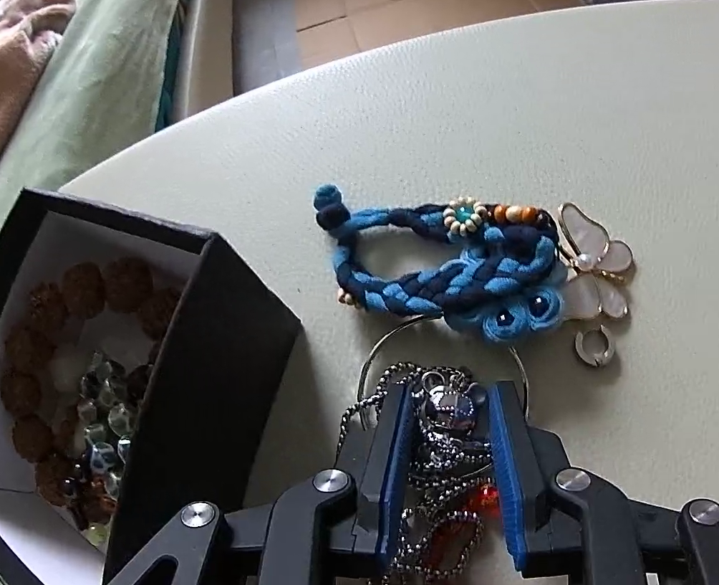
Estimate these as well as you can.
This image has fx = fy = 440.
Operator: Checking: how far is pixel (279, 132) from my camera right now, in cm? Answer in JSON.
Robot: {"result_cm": 18.0}
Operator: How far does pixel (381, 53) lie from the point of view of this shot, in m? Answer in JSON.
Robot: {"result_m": 0.187}
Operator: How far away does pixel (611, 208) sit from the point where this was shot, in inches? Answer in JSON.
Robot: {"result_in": 5.3}
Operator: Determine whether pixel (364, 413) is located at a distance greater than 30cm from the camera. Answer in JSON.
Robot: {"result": false}
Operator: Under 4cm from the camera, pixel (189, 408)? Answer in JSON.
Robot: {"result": false}
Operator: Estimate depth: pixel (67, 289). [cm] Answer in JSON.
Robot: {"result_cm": 12.9}
